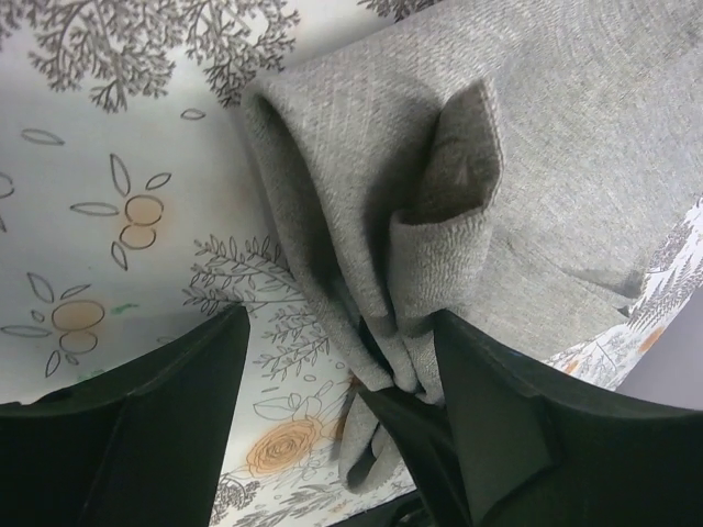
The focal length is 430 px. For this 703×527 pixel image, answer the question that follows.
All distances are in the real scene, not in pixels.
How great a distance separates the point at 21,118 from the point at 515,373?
0.116 meters

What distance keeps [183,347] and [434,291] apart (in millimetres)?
70

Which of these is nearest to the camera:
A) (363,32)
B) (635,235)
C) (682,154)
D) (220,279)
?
(363,32)

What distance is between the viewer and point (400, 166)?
11.7 centimetres

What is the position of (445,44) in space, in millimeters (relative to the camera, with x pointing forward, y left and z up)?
(108, -26, 56)

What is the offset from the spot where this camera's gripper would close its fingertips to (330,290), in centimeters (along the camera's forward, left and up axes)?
(0.2, 0.3, 1.0)

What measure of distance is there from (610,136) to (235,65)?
0.566ft

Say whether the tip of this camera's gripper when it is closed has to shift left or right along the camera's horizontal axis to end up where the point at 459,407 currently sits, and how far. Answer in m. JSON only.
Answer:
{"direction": "right", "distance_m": 0.032}

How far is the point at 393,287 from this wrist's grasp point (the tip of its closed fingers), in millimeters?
27

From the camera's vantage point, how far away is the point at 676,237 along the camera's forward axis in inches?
13.34

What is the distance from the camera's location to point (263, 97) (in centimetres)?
10.2

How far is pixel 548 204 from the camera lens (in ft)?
0.657

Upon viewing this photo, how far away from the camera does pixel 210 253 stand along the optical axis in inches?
5.18

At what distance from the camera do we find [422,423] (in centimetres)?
17.4

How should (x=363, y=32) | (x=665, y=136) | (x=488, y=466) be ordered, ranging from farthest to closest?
(x=665, y=136) → (x=363, y=32) → (x=488, y=466)

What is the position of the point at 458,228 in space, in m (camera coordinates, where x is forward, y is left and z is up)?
(0.108, -0.029, 0.010)

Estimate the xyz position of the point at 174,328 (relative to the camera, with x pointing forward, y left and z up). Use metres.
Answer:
(0.140, 0.055, -0.020)

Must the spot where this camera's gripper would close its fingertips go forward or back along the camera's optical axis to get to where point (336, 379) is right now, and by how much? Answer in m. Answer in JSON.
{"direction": "forward", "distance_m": 0.054}

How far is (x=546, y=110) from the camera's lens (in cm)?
16.2

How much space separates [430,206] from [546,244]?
0.126m

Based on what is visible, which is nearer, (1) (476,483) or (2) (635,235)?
(1) (476,483)

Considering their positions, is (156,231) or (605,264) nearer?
(156,231)

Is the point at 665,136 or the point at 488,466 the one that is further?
the point at 665,136

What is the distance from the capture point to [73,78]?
0.091 m

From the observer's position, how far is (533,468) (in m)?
0.070

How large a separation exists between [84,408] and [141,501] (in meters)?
0.023

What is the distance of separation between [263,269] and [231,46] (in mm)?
69
